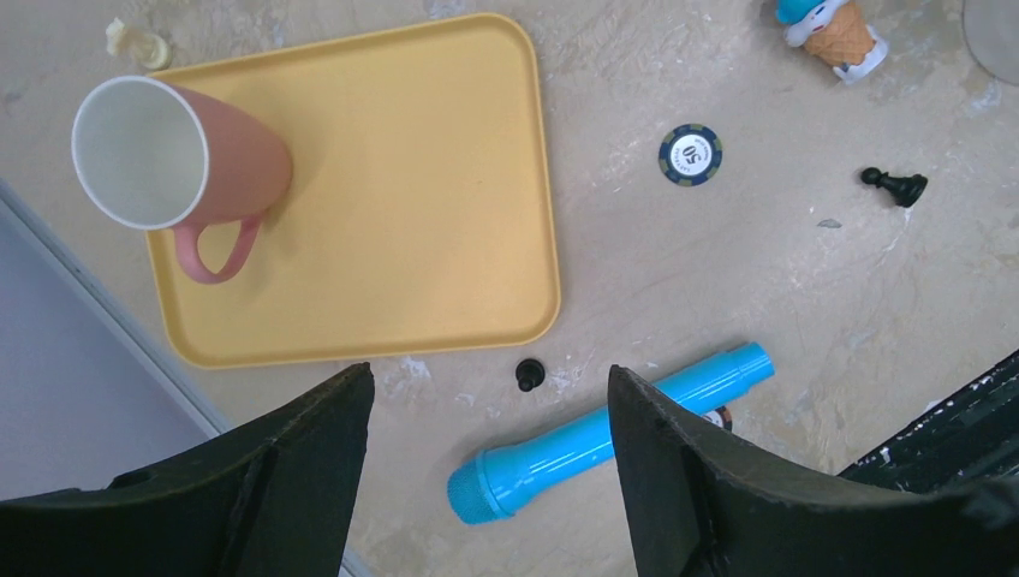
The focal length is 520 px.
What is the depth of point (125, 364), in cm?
43.7
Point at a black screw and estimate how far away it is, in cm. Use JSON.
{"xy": [529, 369], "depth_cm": 36.6}
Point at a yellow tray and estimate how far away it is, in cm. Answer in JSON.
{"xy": [401, 265], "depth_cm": 37.2}
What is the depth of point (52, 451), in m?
0.36
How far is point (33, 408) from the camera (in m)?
0.37
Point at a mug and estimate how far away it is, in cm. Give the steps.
Location: (182, 162)
Endpoints: (136, 228), (212, 98)
Span in the image = √((212 - 136)² + (228 - 98)²) = 151 px
Physical span ≈ 8.4 cm
Depth = focal length × physical span / span in the image = 520 × 8.4 / 151 = 28.9 cm
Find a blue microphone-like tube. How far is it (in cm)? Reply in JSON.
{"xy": [493, 486], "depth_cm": 34.2}
